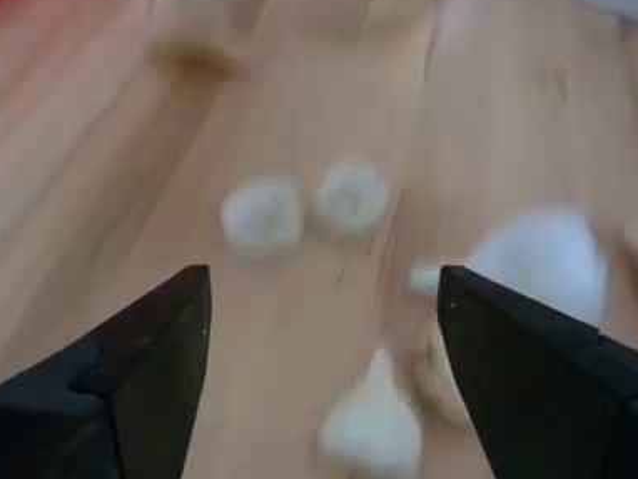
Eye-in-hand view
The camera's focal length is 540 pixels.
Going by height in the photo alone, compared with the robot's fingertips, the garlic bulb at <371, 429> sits lower.
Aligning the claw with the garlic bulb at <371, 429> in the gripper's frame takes 0.8 inches right and 3.1 inches down.
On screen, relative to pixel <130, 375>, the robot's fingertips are higher.
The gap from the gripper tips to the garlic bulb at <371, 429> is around 3.8 inches.
